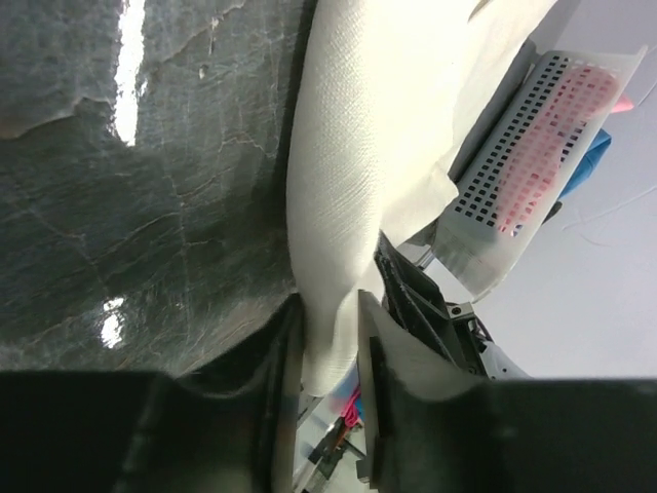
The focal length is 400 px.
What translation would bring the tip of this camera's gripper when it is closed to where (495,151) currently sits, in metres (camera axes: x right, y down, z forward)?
(0.198, -0.137, 0.340)

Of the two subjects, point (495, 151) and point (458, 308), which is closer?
point (458, 308)

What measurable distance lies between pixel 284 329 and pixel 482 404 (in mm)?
76

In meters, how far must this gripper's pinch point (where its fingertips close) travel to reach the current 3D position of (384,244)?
0.068

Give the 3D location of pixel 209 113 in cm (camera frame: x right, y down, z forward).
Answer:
(-2.7, -2.9, 8.7)

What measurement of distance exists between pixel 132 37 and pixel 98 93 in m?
0.011

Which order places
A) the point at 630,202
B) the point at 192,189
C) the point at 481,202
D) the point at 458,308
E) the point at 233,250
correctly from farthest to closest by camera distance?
the point at 630,202
the point at 481,202
the point at 458,308
the point at 233,250
the point at 192,189

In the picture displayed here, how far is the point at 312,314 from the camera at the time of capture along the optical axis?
0.140m

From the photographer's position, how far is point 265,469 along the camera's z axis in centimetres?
8.4

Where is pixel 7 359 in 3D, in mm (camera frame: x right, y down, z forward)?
(-64, 22, 78)

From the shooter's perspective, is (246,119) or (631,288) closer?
(246,119)

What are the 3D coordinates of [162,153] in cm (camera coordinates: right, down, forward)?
(-3.5, -1.9, 8.2)

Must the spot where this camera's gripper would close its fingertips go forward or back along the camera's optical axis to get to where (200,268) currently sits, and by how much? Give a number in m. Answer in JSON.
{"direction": "back", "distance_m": 0.031}

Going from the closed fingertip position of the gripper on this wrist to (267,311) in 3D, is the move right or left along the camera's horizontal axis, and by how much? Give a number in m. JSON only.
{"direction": "left", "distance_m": 0.029}

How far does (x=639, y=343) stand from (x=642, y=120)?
0.396 meters

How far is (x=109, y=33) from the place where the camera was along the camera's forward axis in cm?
6.1

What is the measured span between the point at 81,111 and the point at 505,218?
0.457 meters

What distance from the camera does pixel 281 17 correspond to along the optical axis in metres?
0.090

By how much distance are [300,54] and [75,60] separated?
5.8 cm

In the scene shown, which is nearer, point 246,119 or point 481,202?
point 246,119

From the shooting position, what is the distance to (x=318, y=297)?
0.135 m

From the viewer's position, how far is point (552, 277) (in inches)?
30.54

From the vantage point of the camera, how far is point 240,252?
0.134 meters

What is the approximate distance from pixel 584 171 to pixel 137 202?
616 millimetres

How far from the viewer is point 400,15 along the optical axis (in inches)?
4.70

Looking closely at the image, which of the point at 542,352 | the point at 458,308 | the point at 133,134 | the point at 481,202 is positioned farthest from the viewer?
the point at 542,352

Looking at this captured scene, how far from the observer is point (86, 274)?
8.3 cm
